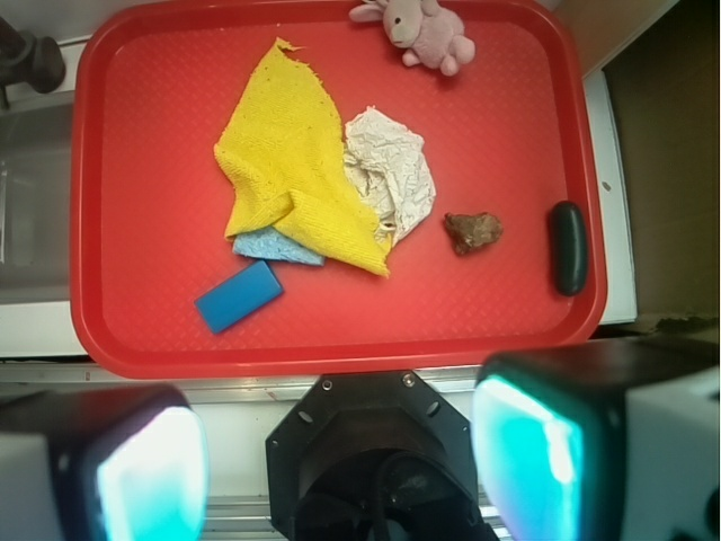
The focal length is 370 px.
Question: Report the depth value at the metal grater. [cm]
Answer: Can't see any metal grater

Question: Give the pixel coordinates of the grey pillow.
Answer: Grey pillow not visible

Question: At what distance from the camera does point (96, 322) appear, in cm?
Answer: 28

Question: Is a red tray in the frame?
Answer: Yes

Question: Locate the woven yellow cloth with one point.
Answer: (287, 169)

